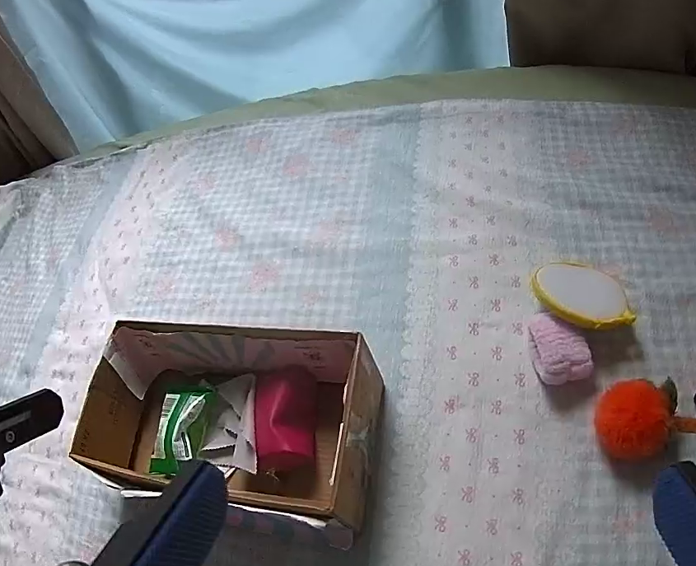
(1) quick q: the green packet at [181, 428] farther from cam than the orange pompom at [633, 418]?
Solution: yep
(2) Check: the pink roll at [288, 423] nearer than 30 in to camera?
Solution: yep
(3) Which is the closer of the two, the spot at pixel [184, 218] or the open cardboard box at [357, 418]?
Solution: the open cardboard box at [357, 418]
(4) Would you say the spot at pixel [172, 319] sits under 60 in away from the camera?
Solution: yep
